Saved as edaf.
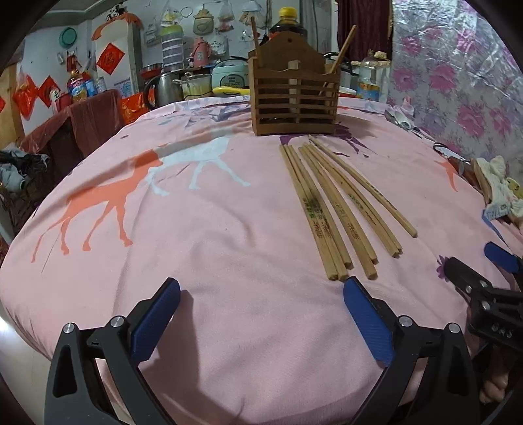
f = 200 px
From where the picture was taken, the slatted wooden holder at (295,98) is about 27.2cm away.
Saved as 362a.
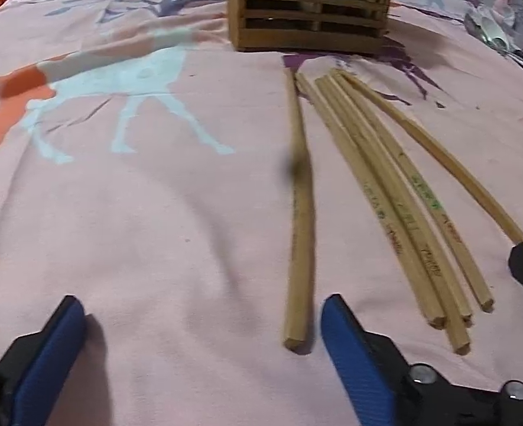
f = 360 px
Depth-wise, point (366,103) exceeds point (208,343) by 13.0cm.
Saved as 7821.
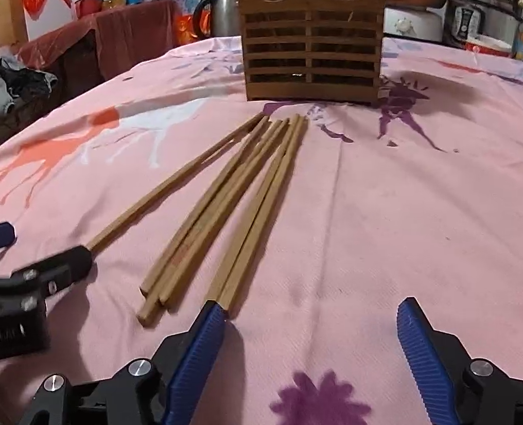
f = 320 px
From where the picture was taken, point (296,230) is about 16.2cm away.
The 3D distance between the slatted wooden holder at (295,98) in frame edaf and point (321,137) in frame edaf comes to 7.7cm.
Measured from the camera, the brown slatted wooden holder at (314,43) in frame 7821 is 28.0cm away.
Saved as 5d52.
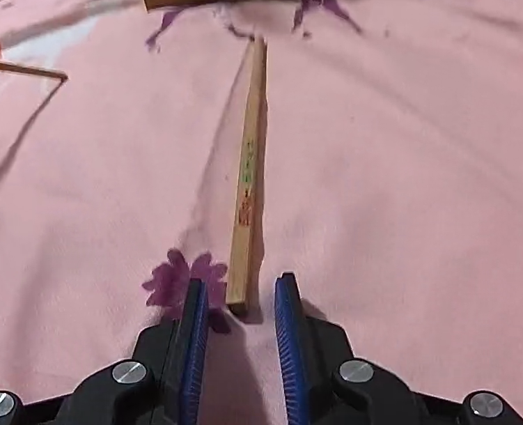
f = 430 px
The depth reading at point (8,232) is 16.2cm.
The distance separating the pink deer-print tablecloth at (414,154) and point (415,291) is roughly 6.8cm.
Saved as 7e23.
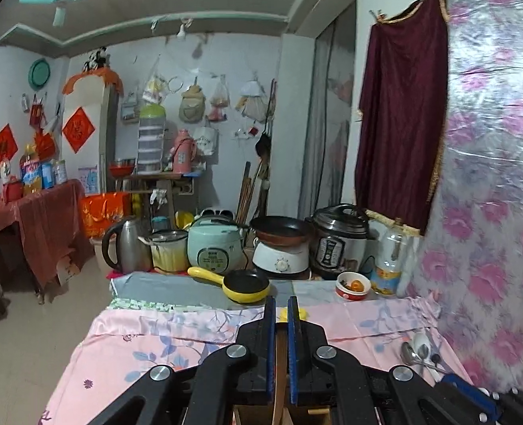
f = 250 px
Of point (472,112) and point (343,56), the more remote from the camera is point (343,56).
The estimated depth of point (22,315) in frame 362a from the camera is 10.5cm.
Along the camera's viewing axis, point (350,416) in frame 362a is 9.8cm out.
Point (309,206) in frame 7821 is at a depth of 17.7cm.
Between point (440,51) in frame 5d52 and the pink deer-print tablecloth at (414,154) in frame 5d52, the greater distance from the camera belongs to point (440,51) in frame 5d52.
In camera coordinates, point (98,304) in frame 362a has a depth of 11.5cm.
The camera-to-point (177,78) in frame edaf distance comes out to 77.5cm.
